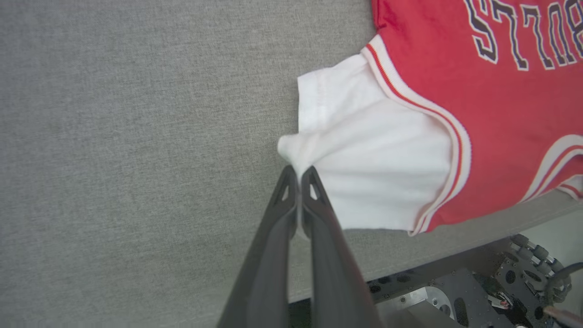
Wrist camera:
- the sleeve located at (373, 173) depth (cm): 15
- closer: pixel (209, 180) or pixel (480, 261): pixel (209, 180)
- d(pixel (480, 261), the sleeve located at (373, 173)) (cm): 42
